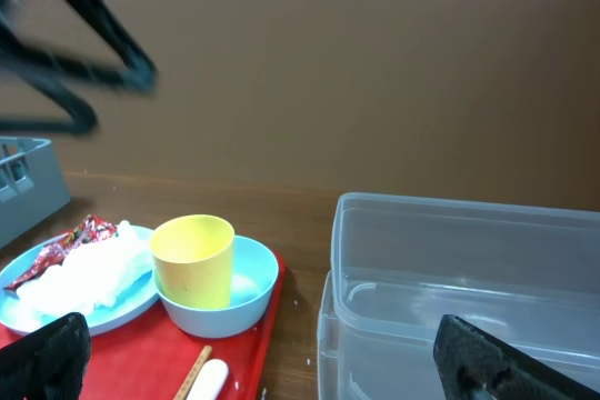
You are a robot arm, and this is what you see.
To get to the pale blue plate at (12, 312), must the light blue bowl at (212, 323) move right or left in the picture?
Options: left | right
left

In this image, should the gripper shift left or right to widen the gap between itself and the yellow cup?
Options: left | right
right

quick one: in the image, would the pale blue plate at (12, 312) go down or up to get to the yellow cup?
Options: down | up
up

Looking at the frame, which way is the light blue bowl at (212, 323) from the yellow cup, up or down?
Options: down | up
down

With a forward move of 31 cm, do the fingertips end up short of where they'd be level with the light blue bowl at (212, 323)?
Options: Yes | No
No

